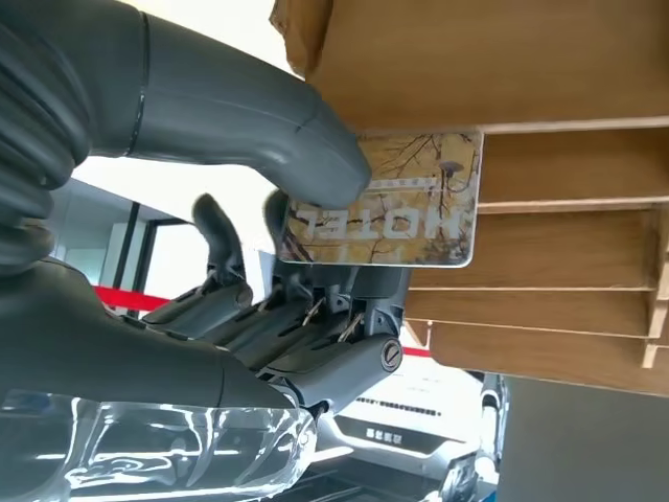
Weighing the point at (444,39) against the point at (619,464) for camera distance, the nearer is the point at (444,39).
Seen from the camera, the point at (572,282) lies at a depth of 152 mm.
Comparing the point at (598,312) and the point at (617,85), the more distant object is the point at (598,312).
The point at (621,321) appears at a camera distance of 163 mm.
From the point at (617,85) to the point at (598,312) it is 101 mm.
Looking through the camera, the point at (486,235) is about 174 mm away.
